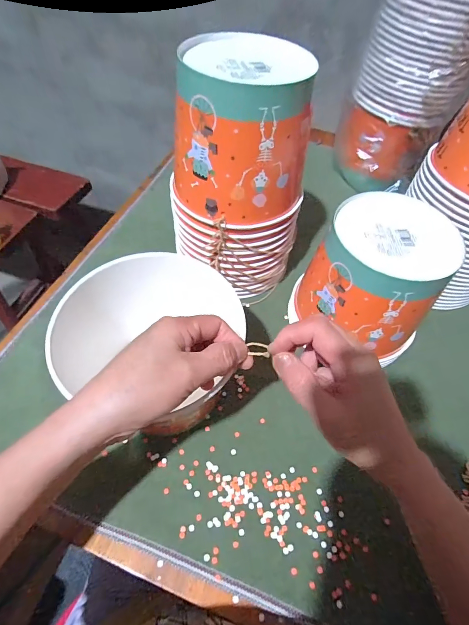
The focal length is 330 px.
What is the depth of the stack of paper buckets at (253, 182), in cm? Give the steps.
Edge pixels: (275, 36), (241, 300)
Actual size ≈ 31.9 cm
Apparent size = √((275 - 241)² + (300 - 36)²) = 266 px
Distance = focal length · actual size / apparent size = 330 · 31.9 / 266 = 39.6 cm
